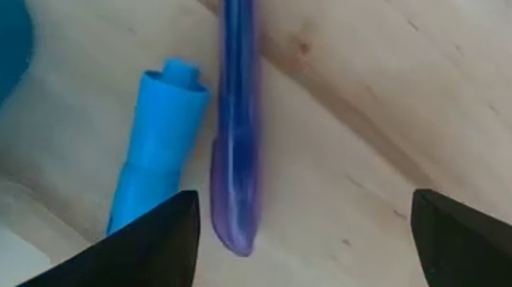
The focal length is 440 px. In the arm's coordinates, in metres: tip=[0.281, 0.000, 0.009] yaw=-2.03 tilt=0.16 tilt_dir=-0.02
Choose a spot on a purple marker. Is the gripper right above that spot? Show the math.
Purple marker: at (235, 172)
Going straight down, the gripper lands at: (309, 182)
Error right in the image: about -0.021 m
Error up in the image: about 0.005 m
Image right, in the arm's axes = (cos(yaw), sin(yaw)) = (cos(-2.03), sin(-2.03)) = (-0.443, -0.896)
Image up, in the arm's axes = (-sin(yaw), cos(yaw)) = (0.896, -0.443)
Move = error right * image right + error up * image up = -0.021 * (-0.443, -0.896) + 0.005 * (0.896, -0.443) = (0.014, 0.017) m
New position = tip + move = (0.281, 0.000) + (0.014, 0.017) = (0.295, 0.017) m
Length of the move = sqrt(0.014^2 + 0.017^2) = 0.022 m
Lined up (within 0.02 m)? 0.022 >= 0.02, so no
